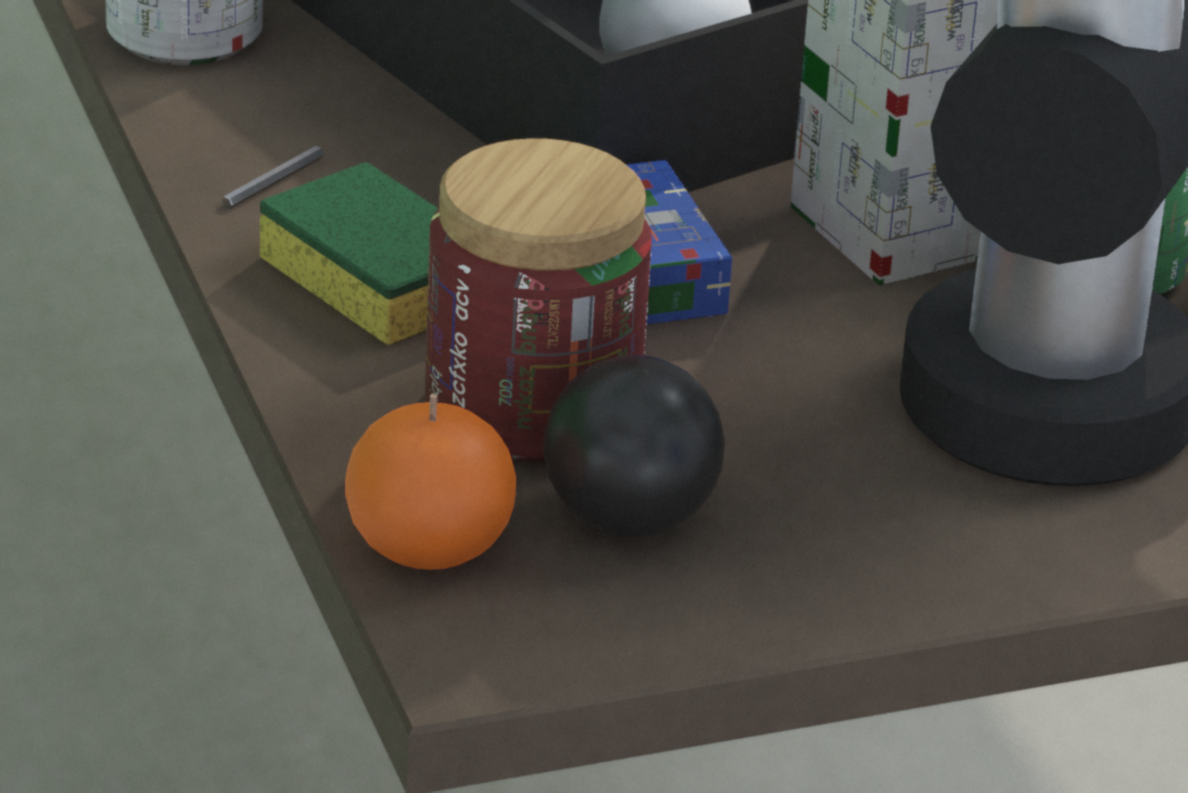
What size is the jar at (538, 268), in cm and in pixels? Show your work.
Physical size ~ 12.3 cm
Edges: (530, 461), (545, 139)
Size in the image = sqrt((545 - 530)**2 + (461 - 139)**2) = 322 px
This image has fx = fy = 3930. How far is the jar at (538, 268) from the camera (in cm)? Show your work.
Depth = focal length * physical size / size in the image = 3930 * 12.3 / 322 = 150.1 cm
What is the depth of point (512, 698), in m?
1.36
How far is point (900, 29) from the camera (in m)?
1.55
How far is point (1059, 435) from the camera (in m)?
1.48
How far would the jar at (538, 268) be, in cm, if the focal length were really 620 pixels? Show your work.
Depth = focal length * physical size / size in the image = 620 * 12.3 / 322 = 23.7 cm
